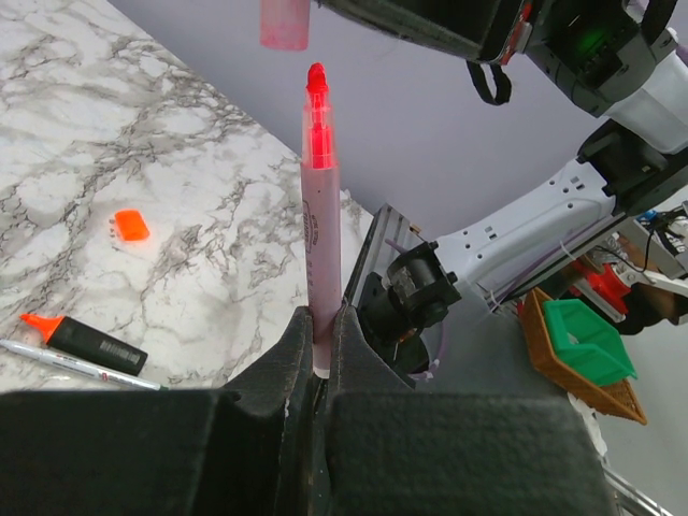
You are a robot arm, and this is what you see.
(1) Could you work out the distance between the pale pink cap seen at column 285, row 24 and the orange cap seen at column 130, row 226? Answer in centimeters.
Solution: 40.5 centimetres
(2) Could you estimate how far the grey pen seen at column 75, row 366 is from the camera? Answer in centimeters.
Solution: 33.5 centimetres
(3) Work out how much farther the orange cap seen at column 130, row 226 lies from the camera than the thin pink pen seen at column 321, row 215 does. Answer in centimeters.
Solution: 32.0 centimetres
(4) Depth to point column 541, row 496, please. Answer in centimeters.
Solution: 2.9 centimetres
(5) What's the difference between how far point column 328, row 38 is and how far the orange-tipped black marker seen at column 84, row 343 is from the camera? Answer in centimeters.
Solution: 34.0 centimetres
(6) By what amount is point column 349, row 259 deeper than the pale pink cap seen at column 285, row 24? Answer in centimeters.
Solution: 56.5 centimetres
